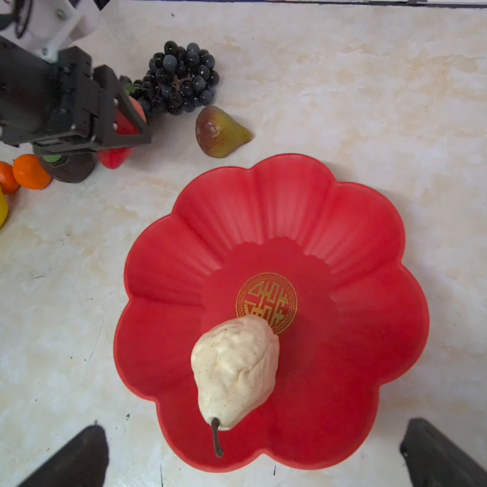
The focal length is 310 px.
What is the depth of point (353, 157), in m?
0.347
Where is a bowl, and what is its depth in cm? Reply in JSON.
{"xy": [278, 242], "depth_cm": 32.2}
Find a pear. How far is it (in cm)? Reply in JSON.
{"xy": [223, 134], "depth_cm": 35.6}
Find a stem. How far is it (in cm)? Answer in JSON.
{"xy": [219, 452], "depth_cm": 18.4}
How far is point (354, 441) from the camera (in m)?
0.196
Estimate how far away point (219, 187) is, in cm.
31.6
